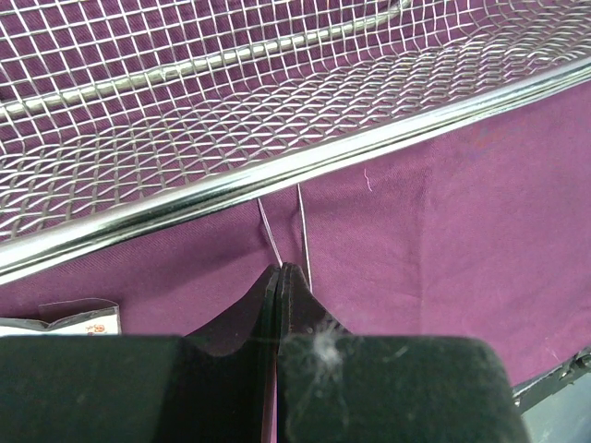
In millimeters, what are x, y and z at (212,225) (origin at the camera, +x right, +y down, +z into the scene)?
(-35, 0, 147)

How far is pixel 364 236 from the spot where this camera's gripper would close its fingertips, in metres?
0.057

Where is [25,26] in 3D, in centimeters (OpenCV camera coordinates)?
(-7.4, -5.4, 9.7)

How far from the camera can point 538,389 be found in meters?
0.410

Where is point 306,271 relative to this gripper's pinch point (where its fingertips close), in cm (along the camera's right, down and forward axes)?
(1.1, 0.4, 3.1)

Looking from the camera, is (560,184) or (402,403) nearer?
(402,403)

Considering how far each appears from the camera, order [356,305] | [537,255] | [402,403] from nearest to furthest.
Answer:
[402,403] → [356,305] → [537,255]

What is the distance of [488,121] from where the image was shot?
0.185 metres

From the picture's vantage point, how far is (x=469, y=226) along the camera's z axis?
0.220 metres

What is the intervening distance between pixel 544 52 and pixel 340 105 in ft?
0.217

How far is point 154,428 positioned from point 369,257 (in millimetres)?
175

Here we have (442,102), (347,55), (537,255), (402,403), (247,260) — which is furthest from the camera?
(537,255)

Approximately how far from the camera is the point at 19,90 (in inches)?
4.03

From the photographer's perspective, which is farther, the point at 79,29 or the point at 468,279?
the point at 468,279

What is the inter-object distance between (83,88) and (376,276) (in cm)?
16.2

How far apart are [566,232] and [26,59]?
1.087ft

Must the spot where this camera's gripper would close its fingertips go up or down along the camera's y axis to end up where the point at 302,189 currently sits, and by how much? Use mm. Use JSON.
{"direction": "up", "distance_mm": 34}

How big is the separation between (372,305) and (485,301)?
10.9 centimetres

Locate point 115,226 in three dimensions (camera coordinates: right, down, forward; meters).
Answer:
(-0.034, 0.000, 0.067)

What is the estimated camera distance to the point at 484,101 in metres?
0.089

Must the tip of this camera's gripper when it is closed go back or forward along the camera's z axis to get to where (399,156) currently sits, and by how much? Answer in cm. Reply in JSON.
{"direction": "forward", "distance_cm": 2.1}

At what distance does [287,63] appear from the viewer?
5.06 inches

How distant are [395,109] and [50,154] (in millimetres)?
96

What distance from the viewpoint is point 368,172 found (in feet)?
0.549

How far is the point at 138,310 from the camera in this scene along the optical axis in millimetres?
151

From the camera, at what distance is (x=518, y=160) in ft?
0.690

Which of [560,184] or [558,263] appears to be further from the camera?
[558,263]
